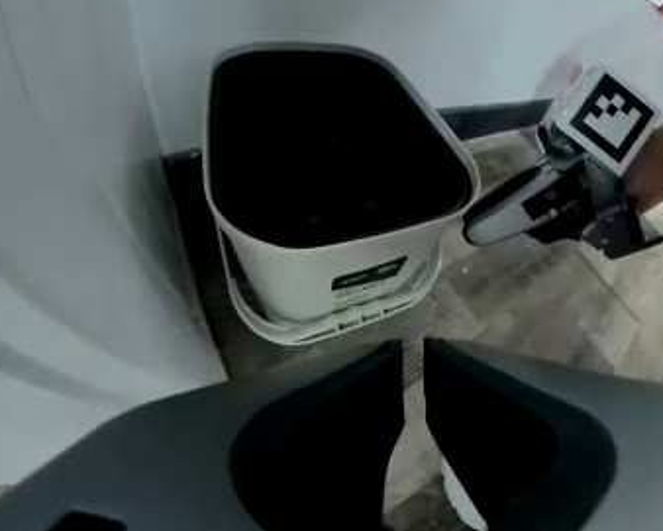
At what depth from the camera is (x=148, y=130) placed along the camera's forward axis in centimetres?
28.5

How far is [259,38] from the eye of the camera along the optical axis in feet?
0.899

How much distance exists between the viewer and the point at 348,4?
267 mm

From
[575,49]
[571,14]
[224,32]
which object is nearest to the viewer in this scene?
[224,32]

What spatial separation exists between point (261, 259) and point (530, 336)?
0.385 meters

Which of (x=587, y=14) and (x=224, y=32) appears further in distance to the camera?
(x=587, y=14)

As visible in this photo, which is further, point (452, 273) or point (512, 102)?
point (512, 102)

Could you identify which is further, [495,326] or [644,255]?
[644,255]

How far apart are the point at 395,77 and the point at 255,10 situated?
16.9 centimetres

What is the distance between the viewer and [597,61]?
390 mm

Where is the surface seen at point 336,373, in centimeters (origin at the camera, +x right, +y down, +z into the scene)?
(0.1, 3.2, 8.9)

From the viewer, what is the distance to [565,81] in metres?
0.491

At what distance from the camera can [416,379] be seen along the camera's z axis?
342mm

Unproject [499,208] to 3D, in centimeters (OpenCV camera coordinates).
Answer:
(14.1, -4.5, 22.1)

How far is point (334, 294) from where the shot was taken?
0.265m

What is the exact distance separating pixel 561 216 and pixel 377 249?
18.2 centimetres

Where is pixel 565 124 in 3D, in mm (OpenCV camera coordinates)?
(163, -96, 149)

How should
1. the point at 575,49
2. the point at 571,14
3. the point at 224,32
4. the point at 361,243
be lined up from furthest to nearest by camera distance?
1. the point at 575,49
2. the point at 571,14
3. the point at 224,32
4. the point at 361,243

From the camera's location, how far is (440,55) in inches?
14.68

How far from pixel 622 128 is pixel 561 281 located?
37.3 cm

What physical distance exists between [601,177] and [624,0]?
33.50 inches

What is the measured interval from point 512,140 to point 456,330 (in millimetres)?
588

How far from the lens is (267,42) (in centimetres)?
26.7
